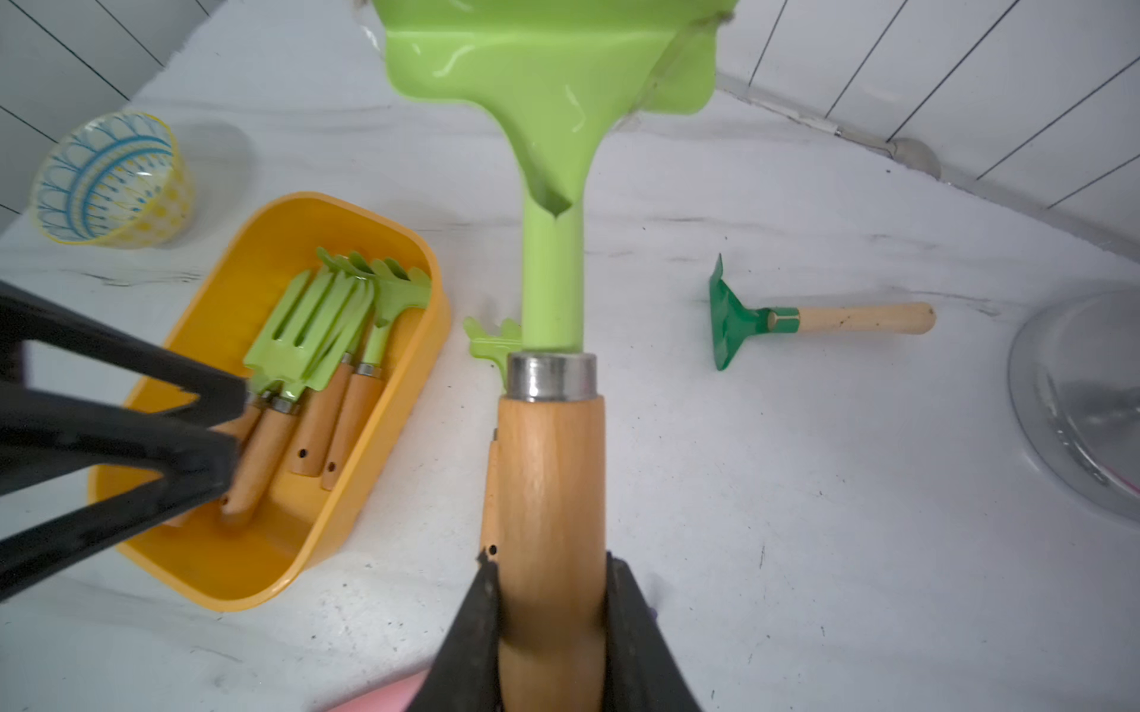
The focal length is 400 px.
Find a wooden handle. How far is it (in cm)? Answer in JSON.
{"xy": [552, 436], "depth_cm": 7.5}
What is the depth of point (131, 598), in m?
0.284
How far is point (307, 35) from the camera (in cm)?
42.1
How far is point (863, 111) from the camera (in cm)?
35.3
